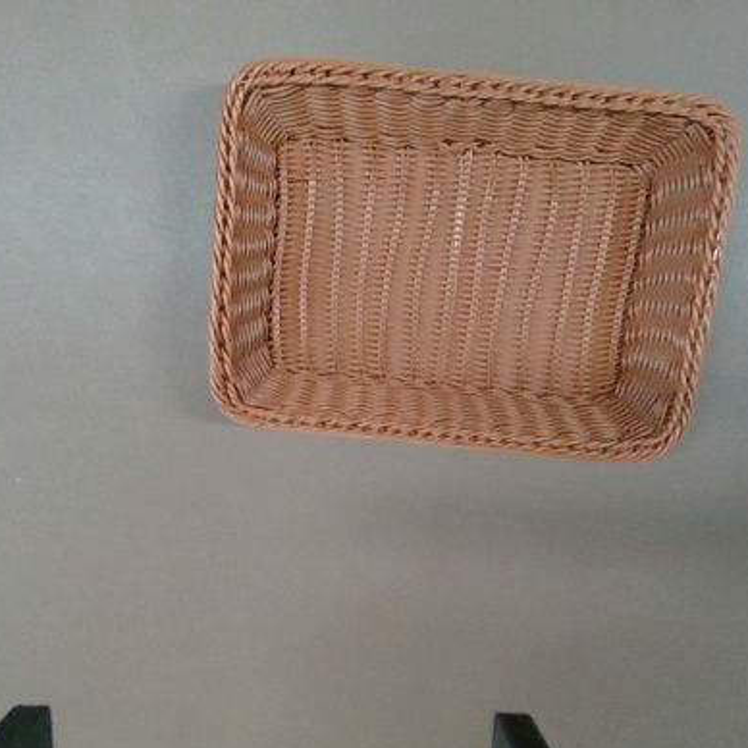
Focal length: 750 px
Query: What's the actual width across the brown basket?
(1) 342 mm (2) 158 mm
Result: 1
